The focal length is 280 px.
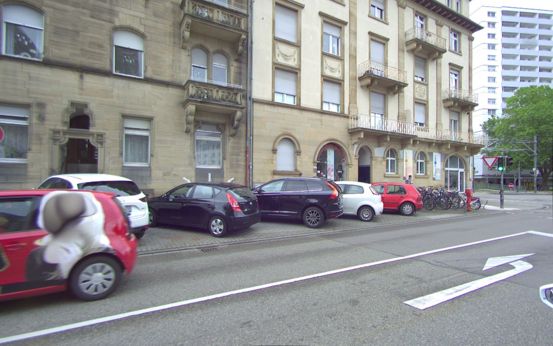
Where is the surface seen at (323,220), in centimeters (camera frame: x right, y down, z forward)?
(167, 164, 1068)

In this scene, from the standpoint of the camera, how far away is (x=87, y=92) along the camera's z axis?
1150 centimetres

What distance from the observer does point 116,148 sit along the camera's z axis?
12.0 m

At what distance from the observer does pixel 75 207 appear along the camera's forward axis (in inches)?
159

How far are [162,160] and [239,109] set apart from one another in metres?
4.29

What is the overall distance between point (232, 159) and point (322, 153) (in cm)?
937

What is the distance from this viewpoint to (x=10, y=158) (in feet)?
34.5

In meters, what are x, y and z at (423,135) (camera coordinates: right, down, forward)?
(11.42, -2.96, 22.34)

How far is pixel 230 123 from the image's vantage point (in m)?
14.3

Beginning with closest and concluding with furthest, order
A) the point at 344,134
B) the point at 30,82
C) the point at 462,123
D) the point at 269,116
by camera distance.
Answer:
the point at 30,82 → the point at 269,116 → the point at 344,134 → the point at 462,123

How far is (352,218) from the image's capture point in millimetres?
11214

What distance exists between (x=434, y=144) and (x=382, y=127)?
20.5 ft

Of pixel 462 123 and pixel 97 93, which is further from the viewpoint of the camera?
pixel 462 123

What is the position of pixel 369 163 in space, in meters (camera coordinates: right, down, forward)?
(6.45, -0.78, 20.07)

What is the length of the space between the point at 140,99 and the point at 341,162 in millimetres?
12647

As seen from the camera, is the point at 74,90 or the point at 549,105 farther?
the point at 549,105

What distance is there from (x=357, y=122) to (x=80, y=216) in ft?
59.0

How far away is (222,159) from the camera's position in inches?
566

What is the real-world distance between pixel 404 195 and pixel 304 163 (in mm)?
5985

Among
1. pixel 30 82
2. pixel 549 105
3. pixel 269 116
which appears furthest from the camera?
pixel 549 105

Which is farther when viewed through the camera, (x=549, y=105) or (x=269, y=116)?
(x=549, y=105)

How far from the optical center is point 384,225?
10268 mm

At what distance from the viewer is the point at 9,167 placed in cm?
1030
